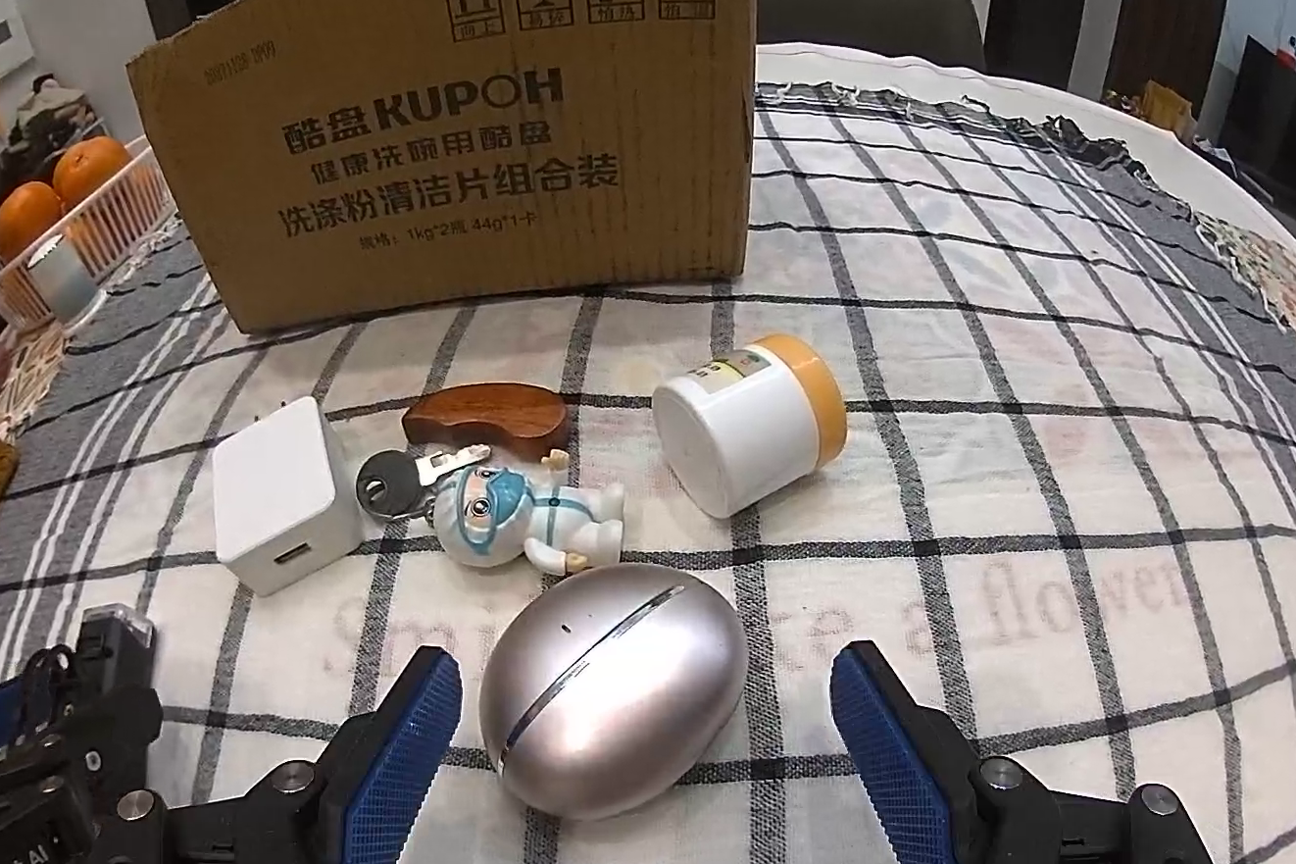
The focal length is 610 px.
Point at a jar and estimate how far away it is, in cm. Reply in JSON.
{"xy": [748, 427], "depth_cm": 14.3}
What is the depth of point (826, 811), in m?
0.121
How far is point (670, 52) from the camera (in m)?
0.151
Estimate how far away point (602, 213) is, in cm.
20.2
